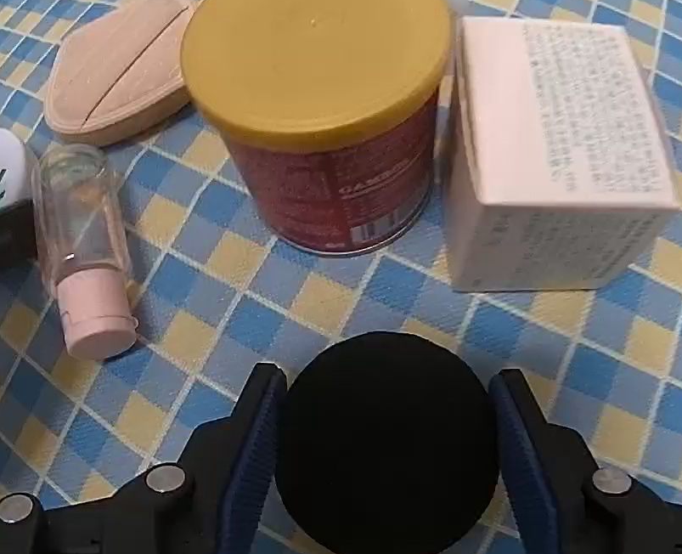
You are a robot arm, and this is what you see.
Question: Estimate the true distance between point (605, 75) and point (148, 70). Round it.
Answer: I get 0.14 m.

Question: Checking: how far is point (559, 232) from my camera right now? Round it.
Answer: I'd say 0.10 m.

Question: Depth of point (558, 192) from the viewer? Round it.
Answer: Maybe 0.09 m.

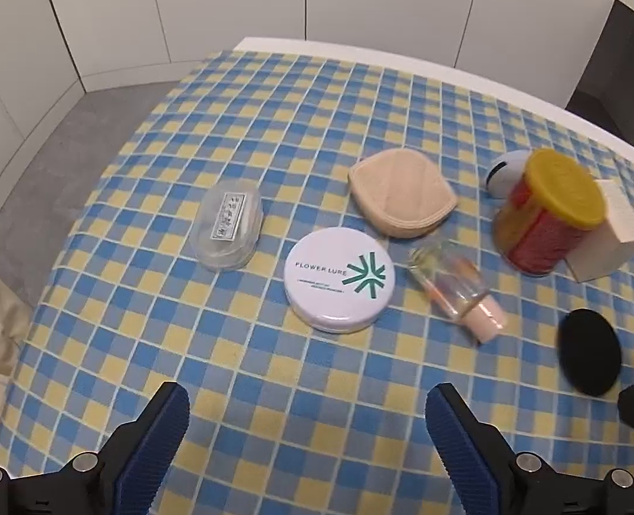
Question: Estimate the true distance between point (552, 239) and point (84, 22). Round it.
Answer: I get 1.44 m.

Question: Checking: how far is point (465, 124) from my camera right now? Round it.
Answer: I'd say 0.28 m.

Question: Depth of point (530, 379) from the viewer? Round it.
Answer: Maybe 0.17 m.

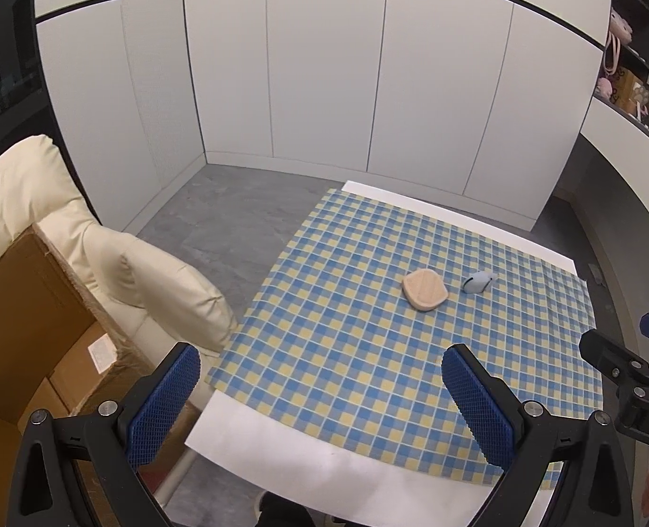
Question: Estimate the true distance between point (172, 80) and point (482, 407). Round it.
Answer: I get 1.47 m.

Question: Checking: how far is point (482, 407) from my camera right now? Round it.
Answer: I'd say 0.07 m.

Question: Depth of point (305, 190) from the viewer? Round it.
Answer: Maybe 1.33 m.

